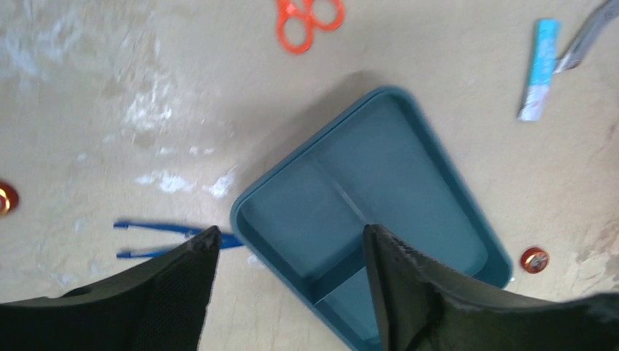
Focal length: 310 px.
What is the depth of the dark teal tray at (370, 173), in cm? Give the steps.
Actual span ≈ 16.3 cm
Edge pixels: (284, 282), (458, 176)
Span in pixels = √((458 - 284)² + (282 - 176)²) = 204 px
Depth = focal length × actual span / span in pixels = 310 × 16.3 / 204 = 24.8 cm
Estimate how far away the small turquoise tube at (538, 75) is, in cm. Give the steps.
Actual span ≈ 7.7 cm
Edge pixels: (530, 121), (550, 19)
Span in pixels = √((550 - 530)² + (121 - 19)²) = 104 px
Depth = focal length × actual span / span in pixels = 310 × 7.7 / 104 = 23.0 cm
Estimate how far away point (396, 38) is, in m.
0.226
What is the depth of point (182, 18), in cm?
20.1
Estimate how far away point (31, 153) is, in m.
0.209
